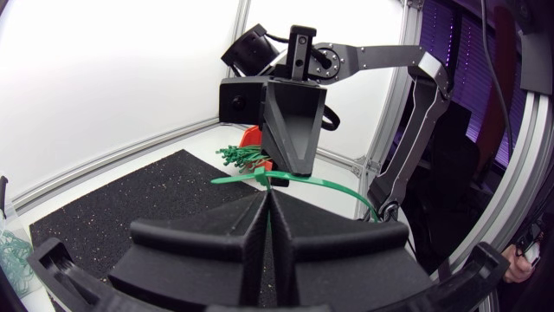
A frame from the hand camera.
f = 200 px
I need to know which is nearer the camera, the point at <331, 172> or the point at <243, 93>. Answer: The point at <243, 93>.
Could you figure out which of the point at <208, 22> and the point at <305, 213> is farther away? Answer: The point at <208, 22>.
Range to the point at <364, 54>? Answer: About 25.0 cm.
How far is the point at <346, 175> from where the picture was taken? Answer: About 72.0 cm.
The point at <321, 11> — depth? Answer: About 64.7 cm.
